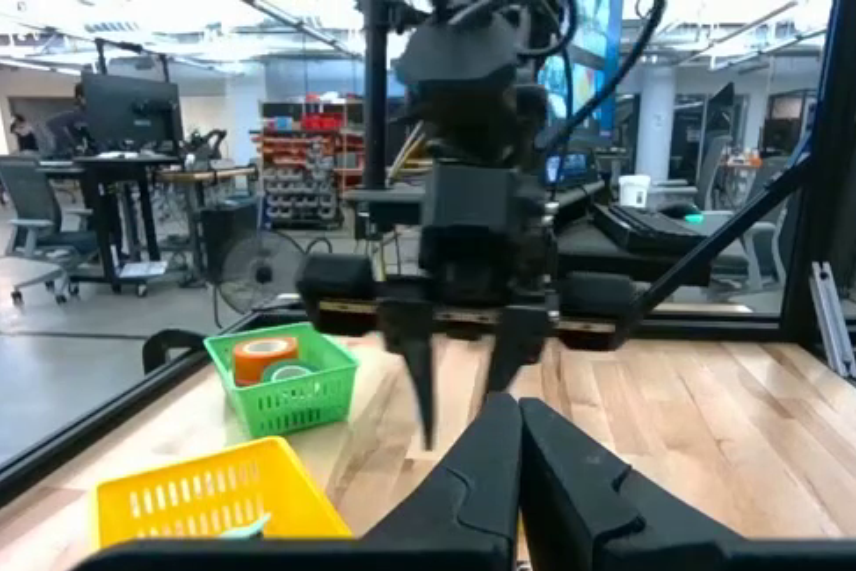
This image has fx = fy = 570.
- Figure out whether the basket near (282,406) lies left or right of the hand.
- Left.
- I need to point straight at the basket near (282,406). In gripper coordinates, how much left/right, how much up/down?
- Left 162 mm, then down 170 mm.
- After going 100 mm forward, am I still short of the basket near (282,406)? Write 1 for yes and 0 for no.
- 1
